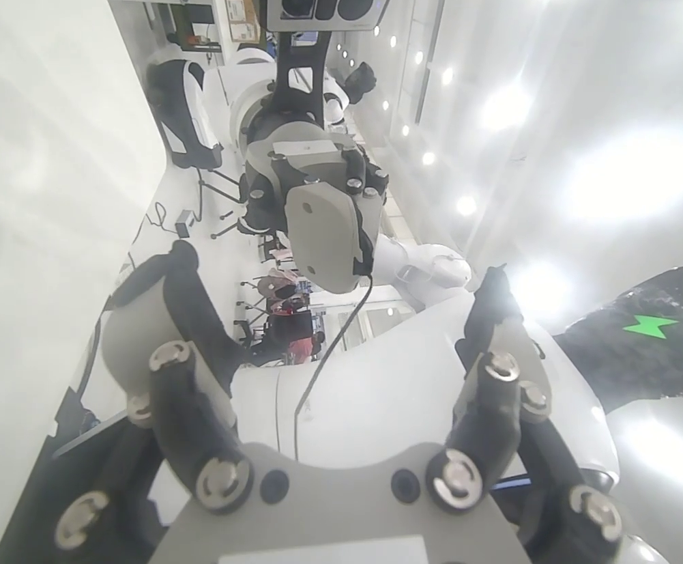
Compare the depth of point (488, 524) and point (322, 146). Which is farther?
point (322, 146)
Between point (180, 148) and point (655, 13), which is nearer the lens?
point (180, 148)
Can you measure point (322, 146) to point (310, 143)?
0.4 inches
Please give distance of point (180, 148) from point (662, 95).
178.2 inches
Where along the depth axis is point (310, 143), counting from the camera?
7.7 inches
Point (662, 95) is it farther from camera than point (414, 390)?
yes
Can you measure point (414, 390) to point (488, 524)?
14.5 inches
